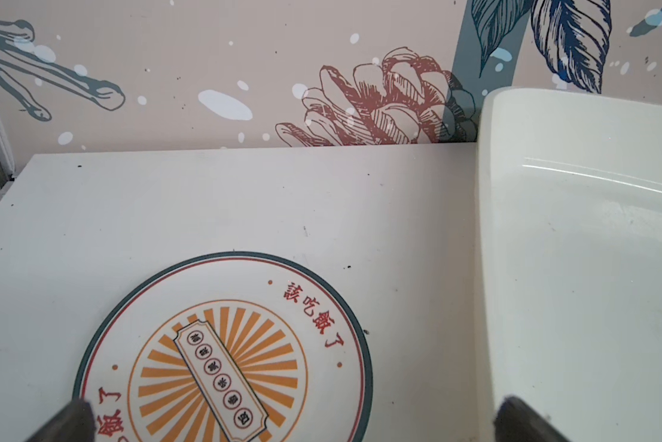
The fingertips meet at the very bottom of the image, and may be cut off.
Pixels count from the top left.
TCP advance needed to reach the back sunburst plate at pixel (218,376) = 12.0 centimeters
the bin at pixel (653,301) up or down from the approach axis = down
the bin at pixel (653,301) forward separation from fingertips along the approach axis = 18.3 centimeters
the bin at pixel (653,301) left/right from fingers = right: 28.9 centimeters
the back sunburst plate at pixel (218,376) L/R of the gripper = left
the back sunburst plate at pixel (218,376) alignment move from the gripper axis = left: 4.5 centimeters / down: 13.0 centimeters
